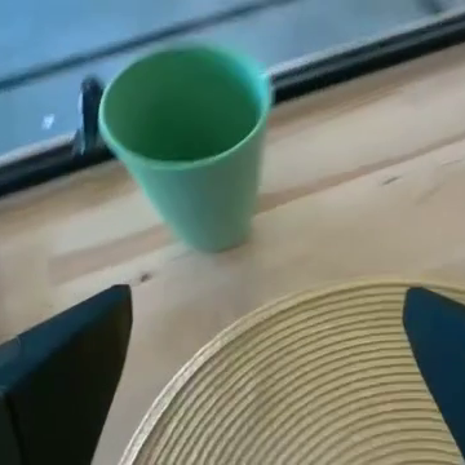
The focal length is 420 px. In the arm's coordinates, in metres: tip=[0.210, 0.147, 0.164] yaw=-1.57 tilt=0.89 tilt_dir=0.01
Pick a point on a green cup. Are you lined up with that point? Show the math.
Green cup: at (187, 101)
Where the gripper would land, going straight down: (257, 413)
Error right in the image: about -0.042 m
Error up in the image: about 0.160 m
Image right, in the arm's axes = (cos(yaw), sin(yaw)) = (cos(-1.57), sin(-1.57)) = (0.001, -1.000)
Image up, in the arm's axes = (-sin(yaw), cos(yaw)) = (1.000, 0.001)
Move = error right * image right + error up * image up = -0.042 * (0.001, -1.000) + 0.160 * (1.000, 0.001) = (0.160, 0.042) m
New position = tip + move = (0.210, 0.147) + (0.160, 0.042) = (0.370, 0.189) m
Distance to move = sqrt(0.160^2 + 0.042^2) = 0.165 m
Lined up (within 0.02 m)? 0.165 >= 0.02, so no
